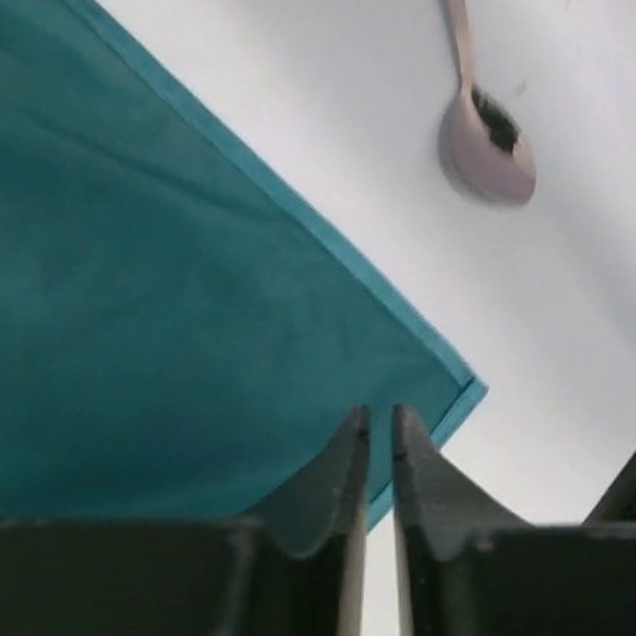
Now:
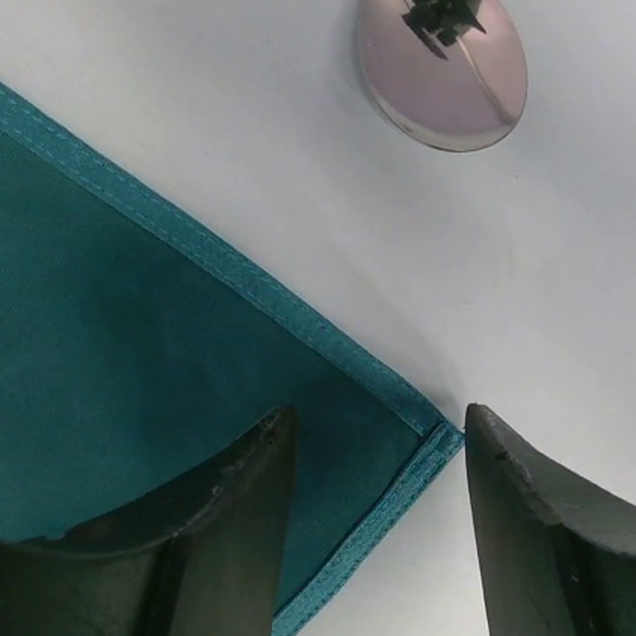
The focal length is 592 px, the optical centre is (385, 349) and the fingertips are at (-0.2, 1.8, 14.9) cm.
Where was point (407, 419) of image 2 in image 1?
[455, 375]
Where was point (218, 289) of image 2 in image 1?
[353, 285]
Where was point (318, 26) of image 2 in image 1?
[418, 127]
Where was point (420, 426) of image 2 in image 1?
[461, 380]
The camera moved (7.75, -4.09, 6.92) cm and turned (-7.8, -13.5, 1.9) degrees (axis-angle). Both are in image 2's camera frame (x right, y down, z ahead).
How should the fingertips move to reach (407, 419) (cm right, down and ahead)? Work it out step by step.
Same point in image 1: (455, 375)
Lens distortion: small
Without the rotation = (455, 375) rotated by (7.8, 13.5, -1.9) degrees = (604, 288)
Parallax in x = 604 − 407 = 197 px
Pixels from centre = 604 − 385 = 219 px
Depth = (focal length × move right − pixels from centre × move ahead) / parallax = (592 × 7.75 − 219 × 6.92) / 197 = (4588 − 1515.48) / 197 = 3072.52 / 197 = 15.6 cm
Right of the camera = (x − centre x) × depth / focal length = (407 − 385) × 15.6 / 592 = 0.6 cm
Down from the camera = (y − centre y) × depth / focal length = (419 − 349) × 15.6 / 592 = 1.8 cm
From the fingertips = (right, down, depth) − fingertips = (0.6, 1.8, 15.6) − (-0.2, 1.8, 14.9) = (0.8, 0.0, 0.7) cm
Between the fingers? yes
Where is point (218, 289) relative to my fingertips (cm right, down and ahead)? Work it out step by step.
Same point in image 1: (353, 285)
Lens distortion: small
Without the rotation = (353, 285) rotated by (7.8, 13.5, -1.9) degrees = (491, 199)
Parallax in x = 491 − 218 = 273 px
Pixels from centre = 491 − 385 = 106 px
Depth = (focal length × move right − pixels from centre × move ahead) / parallax = (592 × 7.75 − 106 × 6.92) / 273 = (4588 − 733.52) / 273 = 3854.48 / 273 = 14.1 cm
Right of the camera = (x − centre x) × depth / focal length = (218 − 385) × 14.1 / 592 = -4.0 cm
Down from the camera = (y − centre y) × depth / focal length = (289 − 349) × 14.1 / 592 = -1.4 cm
From the fingertips = (right, down, depth) − fingertips = (-4.0, -1.4, 14.1) − (-0.2, 1.8, 14.9) = (-3.8, -3.2, -0.8) cm
Between the fingers? no
